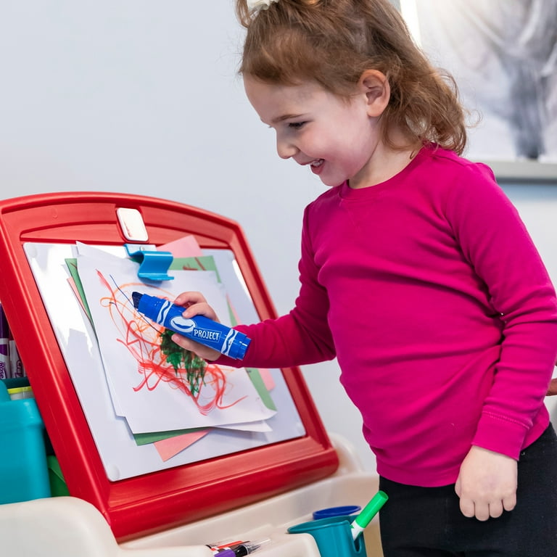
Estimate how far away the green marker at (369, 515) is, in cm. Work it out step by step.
Edges: (385, 492), (351, 534)
Real size across the line of sight ≈ 4.9 cm
Apparent size = √((385 - 351)² + (534 - 492)²) = 54 px
Focal length ≈ 750 px
Distance = focal length × real size / apparent size = 750 × 4.9 / 54 = 68.1 cm
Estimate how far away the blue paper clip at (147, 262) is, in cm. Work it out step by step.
Edges: (128, 256), (173, 256)
Real size across the line of sight ≈ 4.9 cm
Apparent size = 173 - 128 = 45 px
Distance = focal length × real size / apparent size = 750 × 4.9 / 45 = 81.7 cm
